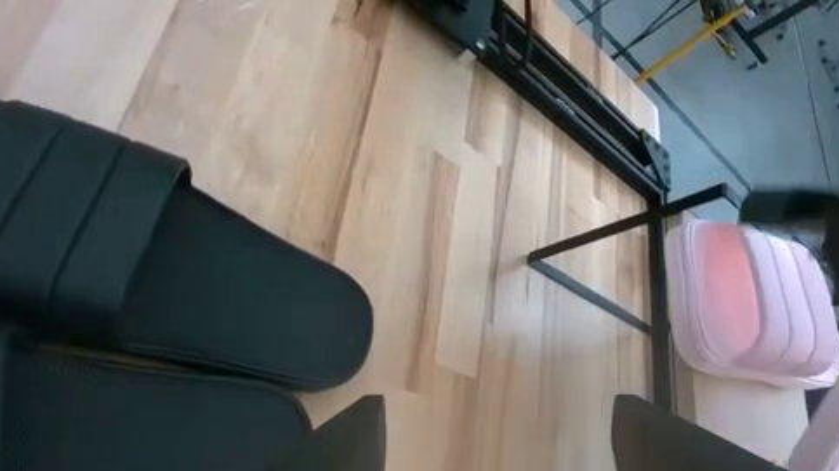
Input: With the camera held level facing north, which way from centre lies the textured footbed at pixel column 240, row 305, east or west?
Output: west
Input: With only rightward moves allowed in the camera's view, which of the textured footbed or the black slide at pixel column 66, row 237 should be moved to close the gap between them?
Output: the black slide
